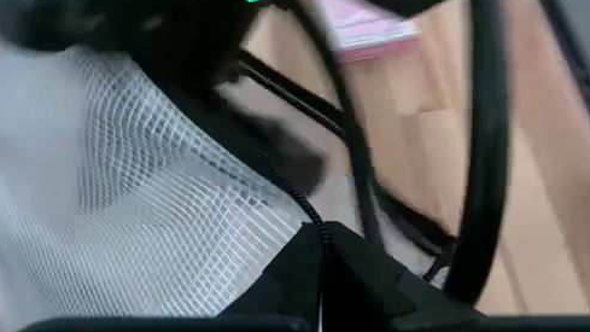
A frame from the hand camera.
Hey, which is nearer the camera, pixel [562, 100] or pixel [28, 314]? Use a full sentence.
Of pixel [562, 100] and pixel [28, 314], nearest the camera position is pixel [28, 314].
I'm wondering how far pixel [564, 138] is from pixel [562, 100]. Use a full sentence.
Going straight from pixel [562, 100] to pixel [564, 138] covers 3.2 cm.
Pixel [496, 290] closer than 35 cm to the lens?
yes
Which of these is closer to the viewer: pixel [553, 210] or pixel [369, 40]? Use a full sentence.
Of pixel [553, 210] and pixel [369, 40], the lower depth value goes to pixel [553, 210].
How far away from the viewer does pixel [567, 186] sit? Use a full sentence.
Along the camera's viewing axis, pixel [567, 186] is 27.2 cm out.
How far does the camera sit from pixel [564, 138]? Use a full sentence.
The range from the camera to pixel [564, 138] is 28.6 cm.
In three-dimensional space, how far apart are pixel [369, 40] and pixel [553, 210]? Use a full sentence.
The direct distance between pixel [369, 40] and pixel [553, 210] works out to 17.9 cm.
